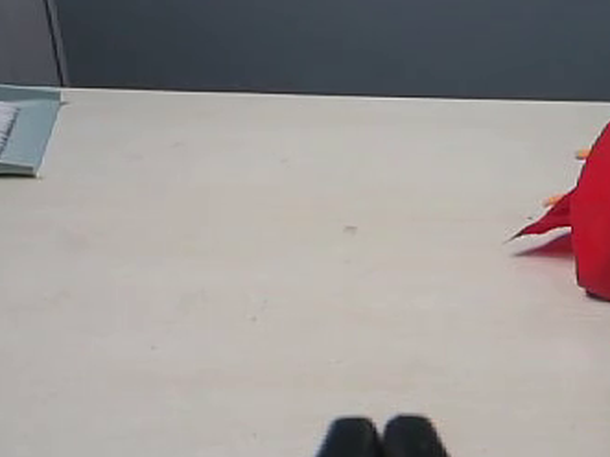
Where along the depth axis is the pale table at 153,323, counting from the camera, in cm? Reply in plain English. The pale table at 153,323 sits 44 centimetres from the camera.
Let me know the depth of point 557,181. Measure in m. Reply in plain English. The distance from the camera to point 557,181 is 0.55 metres.
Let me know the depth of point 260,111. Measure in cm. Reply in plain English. Measured from the camera, point 260,111 is 65 centimetres away.
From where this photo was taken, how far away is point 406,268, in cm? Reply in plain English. Relative to the camera, point 406,268 sits at a depth of 47 centimetres.
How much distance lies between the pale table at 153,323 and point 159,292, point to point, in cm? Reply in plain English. Measured point to point, the pale table at 153,323 and point 159,292 are 3 centimetres apart.
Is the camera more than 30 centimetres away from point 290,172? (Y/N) Y.
